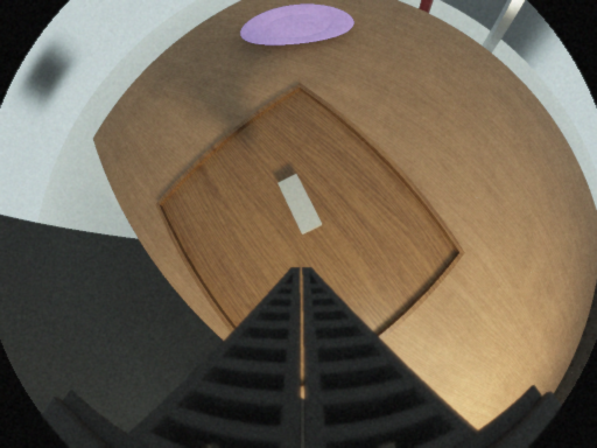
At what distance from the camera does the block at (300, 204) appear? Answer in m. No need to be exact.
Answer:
0.20 m.
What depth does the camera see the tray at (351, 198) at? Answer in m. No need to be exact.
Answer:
Depth: 0.21 m.
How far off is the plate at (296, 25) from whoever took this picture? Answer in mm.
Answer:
Roughly 275 mm.
